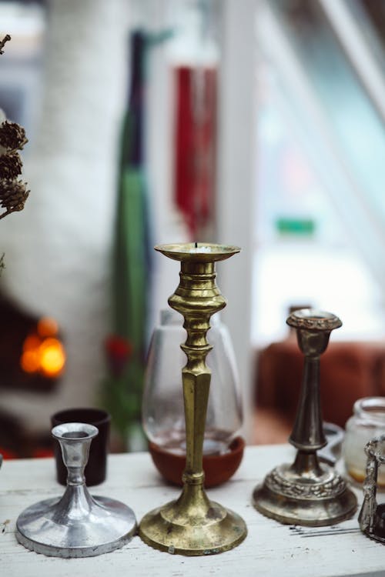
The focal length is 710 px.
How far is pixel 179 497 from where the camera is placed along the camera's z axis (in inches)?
33.3

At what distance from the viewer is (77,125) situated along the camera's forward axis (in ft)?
7.64

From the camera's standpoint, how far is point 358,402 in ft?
3.20

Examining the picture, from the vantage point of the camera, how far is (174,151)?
2445mm

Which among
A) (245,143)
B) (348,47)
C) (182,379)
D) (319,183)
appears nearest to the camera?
(182,379)

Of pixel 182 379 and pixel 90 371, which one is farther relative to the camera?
pixel 90 371

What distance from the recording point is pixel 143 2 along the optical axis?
92.3 inches

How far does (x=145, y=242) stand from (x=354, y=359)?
0.77m

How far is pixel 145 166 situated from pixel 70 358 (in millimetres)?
699

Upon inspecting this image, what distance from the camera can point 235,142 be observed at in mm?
2129

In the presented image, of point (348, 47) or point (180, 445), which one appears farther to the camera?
point (348, 47)

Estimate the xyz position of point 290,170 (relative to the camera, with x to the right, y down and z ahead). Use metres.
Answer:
(0.74, -0.89, 5.36)

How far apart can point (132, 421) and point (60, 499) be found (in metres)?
1.54

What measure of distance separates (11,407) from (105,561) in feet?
5.58

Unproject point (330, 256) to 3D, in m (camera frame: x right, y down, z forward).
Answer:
(1.16, -0.27, 5.93)

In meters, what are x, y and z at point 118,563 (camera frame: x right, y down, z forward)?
(-0.08, 0.29, 0.75)

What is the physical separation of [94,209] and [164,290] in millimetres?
359

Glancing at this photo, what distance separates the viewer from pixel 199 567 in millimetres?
748

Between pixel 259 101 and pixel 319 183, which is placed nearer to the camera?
pixel 259 101

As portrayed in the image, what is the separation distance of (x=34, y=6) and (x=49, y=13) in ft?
0.17

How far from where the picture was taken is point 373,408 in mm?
978

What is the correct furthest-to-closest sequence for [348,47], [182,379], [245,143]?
1. [348,47]
2. [245,143]
3. [182,379]

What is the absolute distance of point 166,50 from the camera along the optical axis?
7.79 feet
